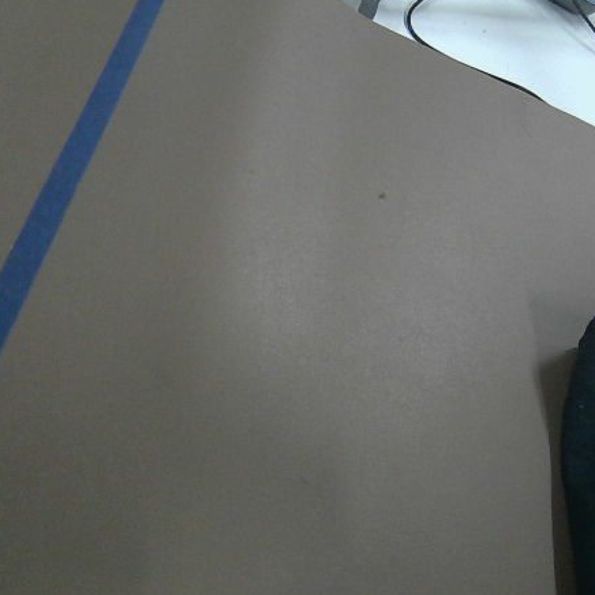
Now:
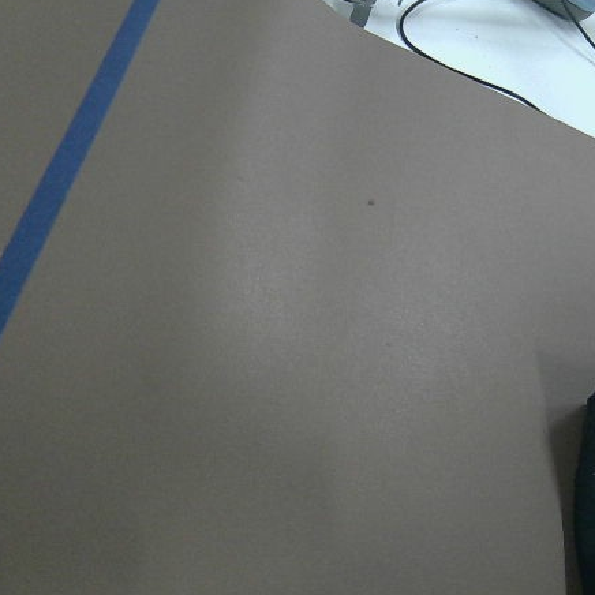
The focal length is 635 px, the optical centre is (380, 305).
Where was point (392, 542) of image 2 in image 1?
[405, 538]
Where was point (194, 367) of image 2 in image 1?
[205, 361]
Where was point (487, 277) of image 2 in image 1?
[499, 272]
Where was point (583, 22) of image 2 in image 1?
[591, 16]
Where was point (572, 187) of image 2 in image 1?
[583, 181]
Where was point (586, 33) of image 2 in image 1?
[594, 27]
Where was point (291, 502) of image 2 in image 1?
[303, 498]
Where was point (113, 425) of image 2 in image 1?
[125, 419]
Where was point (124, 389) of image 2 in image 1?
[136, 383]
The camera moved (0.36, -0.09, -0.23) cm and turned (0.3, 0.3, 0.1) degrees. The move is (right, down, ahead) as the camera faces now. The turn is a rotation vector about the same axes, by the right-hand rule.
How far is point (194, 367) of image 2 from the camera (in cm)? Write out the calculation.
In image 1: (205, 361)
Lens distortion: small
With the camera's turn undone = (205, 361) rotated by (-0.3, -0.3, -0.1) degrees = (201, 365)
Parallax in x = 201 − 194 = 7 px, too small to triangulate
Depth by eye ≈ 22.1 cm
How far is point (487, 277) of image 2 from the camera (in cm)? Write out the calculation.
In image 1: (499, 272)
Lens distortion: small
With the camera's turn undone = (499, 272) rotated by (-0.3, -0.3, -0.1) degrees = (495, 275)
Parallax in x = 495 − 487 = 8 px, too small to triangulate
Depth by eye ≈ 30.2 cm
